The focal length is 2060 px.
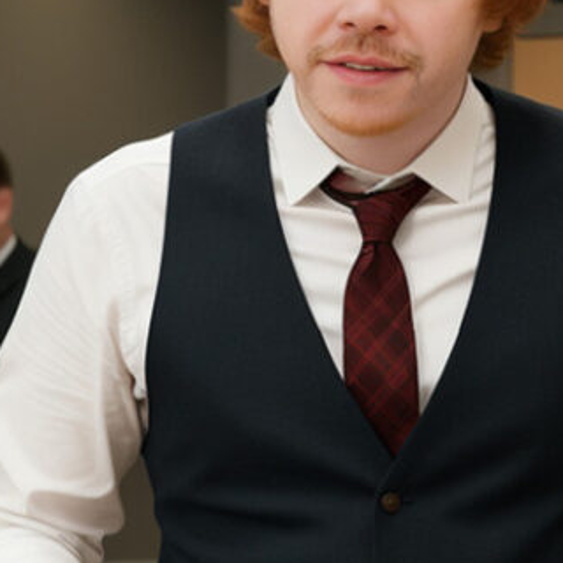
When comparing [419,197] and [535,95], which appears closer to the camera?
[419,197]

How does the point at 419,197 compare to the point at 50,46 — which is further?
the point at 50,46

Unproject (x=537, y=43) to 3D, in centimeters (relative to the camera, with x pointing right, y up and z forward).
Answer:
(100, 94, 804)

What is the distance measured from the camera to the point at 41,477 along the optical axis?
1.65 meters

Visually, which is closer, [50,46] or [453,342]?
[453,342]

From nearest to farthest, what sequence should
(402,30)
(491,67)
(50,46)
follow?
(402,30) → (491,67) → (50,46)

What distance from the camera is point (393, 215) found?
1.65 m

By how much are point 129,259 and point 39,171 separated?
595cm

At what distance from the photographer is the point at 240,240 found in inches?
65.5

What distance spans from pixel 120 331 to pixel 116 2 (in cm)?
636

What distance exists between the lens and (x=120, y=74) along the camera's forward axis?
25.8 ft

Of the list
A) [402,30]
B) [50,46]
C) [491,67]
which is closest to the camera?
[402,30]

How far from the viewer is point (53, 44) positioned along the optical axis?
7642 millimetres

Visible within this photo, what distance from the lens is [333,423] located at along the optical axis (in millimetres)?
1587

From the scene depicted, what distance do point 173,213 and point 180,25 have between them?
652 centimetres

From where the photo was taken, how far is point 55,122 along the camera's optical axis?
7605 millimetres

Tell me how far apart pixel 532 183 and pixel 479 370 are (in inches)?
7.0

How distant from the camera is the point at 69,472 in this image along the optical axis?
1655 mm

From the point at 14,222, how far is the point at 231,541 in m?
5.95

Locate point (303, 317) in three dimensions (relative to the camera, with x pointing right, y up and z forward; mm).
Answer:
(17, -28, 1628)

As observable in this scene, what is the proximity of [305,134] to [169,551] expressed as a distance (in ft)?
1.17

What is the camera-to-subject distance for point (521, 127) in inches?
67.4

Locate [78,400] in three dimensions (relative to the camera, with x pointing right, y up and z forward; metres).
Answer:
(-0.16, -0.09, 1.65)
